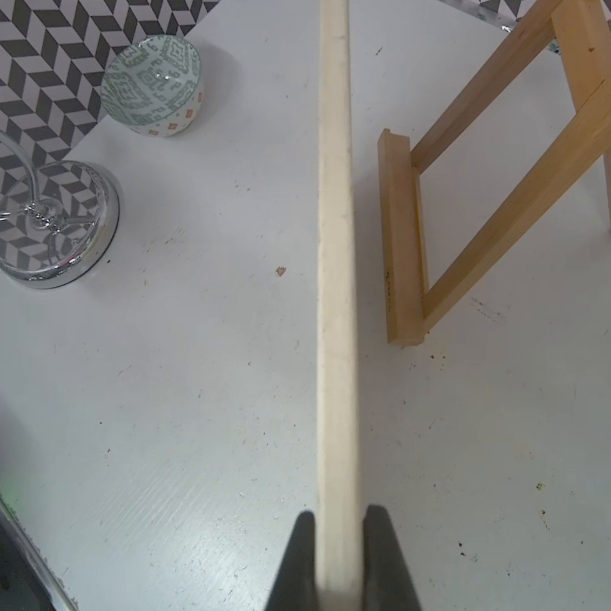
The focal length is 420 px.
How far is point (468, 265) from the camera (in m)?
0.27
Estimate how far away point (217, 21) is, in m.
0.57
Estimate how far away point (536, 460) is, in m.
0.34
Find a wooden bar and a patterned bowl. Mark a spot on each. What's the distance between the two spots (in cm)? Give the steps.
Wooden bar: at (396, 173), depth ~ 39.2 cm
Patterned bowl: at (155, 74), depth ~ 49.9 cm
Gap in the image plane ~ 29.9 cm
Depth gap = 49.9 - 39.2 = 10.7 cm
Straight-line distance = sqrt(gap in the image plane**2 + depth gap**2) = sqrt(29.9**2 + 10.7**2) = 31.8 cm
